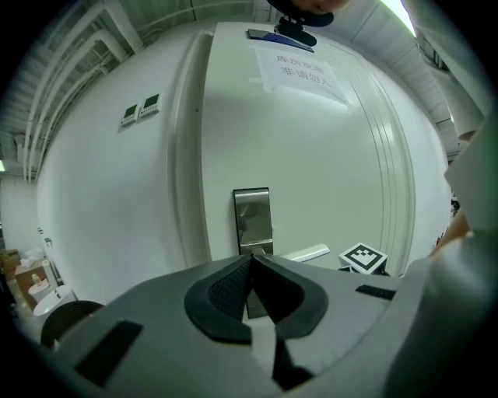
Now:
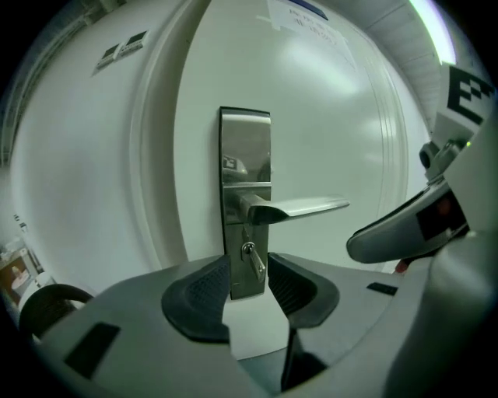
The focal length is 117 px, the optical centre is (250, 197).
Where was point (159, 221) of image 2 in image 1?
[194, 260]
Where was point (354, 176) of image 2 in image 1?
[349, 214]
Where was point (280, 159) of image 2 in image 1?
[279, 219]
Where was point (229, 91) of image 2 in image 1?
[237, 174]
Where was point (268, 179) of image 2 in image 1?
[270, 236]
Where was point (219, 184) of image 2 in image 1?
[237, 241]
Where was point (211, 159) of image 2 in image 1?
[231, 226]
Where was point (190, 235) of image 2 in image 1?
hidden
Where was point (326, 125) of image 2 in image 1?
[317, 179]
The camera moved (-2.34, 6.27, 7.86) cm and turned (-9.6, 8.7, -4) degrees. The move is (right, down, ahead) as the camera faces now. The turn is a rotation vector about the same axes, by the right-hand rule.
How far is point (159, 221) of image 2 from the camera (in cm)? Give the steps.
Same point in image 1: (194, 260)
Lens distortion: too large to triangulate
Estimated depth ≈ 18.4 cm
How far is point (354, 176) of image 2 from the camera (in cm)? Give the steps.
Same point in image 1: (349, 214)
Lens distortion: too large to triangulate
Estimated depth ≈ 21.8 cm
